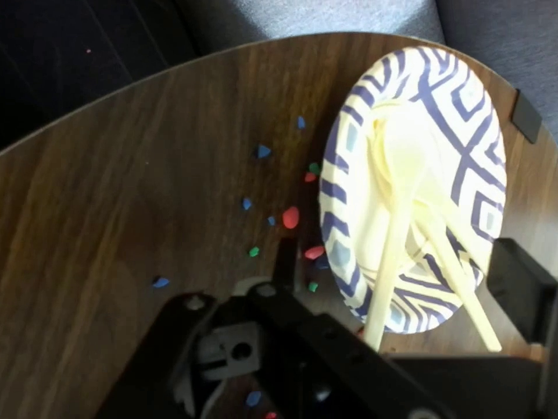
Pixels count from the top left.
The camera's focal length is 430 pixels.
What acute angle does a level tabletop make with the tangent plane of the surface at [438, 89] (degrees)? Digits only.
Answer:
61
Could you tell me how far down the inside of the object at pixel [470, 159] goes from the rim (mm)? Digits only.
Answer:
34
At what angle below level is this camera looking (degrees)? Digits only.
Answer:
55
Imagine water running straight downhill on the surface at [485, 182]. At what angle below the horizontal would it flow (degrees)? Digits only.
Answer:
50
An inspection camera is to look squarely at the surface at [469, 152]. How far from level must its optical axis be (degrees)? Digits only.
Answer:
30
